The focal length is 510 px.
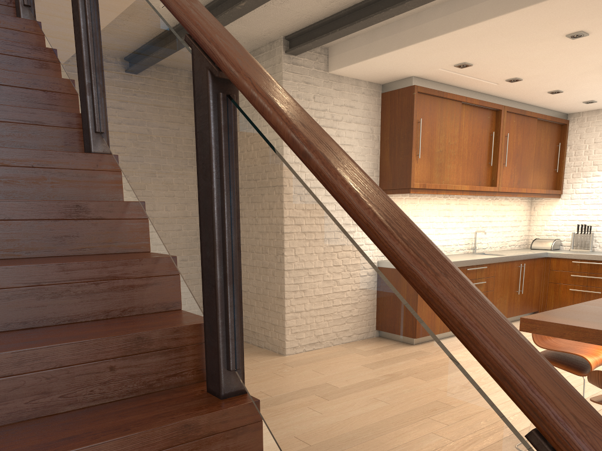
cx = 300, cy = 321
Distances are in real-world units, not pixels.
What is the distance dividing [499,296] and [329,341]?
5.96 metres

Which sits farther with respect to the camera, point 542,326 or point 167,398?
point 542,326

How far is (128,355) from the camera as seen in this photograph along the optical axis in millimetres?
1461

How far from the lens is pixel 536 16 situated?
364 centimetres

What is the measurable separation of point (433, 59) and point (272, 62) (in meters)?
1.48

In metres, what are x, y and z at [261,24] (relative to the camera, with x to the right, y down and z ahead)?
(-0.33, -2.54, 4.39)

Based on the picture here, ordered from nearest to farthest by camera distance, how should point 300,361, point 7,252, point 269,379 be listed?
point 300,361
point 269,379
point 7,252

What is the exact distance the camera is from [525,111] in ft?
21.3

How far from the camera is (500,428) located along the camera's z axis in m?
0.81

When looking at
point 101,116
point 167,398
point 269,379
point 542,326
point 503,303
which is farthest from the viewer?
point 503,303

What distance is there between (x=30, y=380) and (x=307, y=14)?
13.1 feet

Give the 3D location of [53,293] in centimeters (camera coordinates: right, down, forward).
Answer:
(-75, -8, 154)

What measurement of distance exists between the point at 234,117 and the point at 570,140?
24.4 feet

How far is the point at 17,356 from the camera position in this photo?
128 cm

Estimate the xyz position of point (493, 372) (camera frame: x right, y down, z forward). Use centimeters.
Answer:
(28, 8, 75)

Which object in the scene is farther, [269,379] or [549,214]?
[549,214]

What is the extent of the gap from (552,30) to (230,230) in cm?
386

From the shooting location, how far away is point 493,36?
404cm

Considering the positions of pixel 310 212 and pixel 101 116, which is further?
pixel 101 116

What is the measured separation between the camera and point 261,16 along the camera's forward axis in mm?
4222

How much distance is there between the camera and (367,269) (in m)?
0.99

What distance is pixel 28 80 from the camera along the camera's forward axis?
2272mm

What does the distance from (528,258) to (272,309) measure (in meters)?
6.38
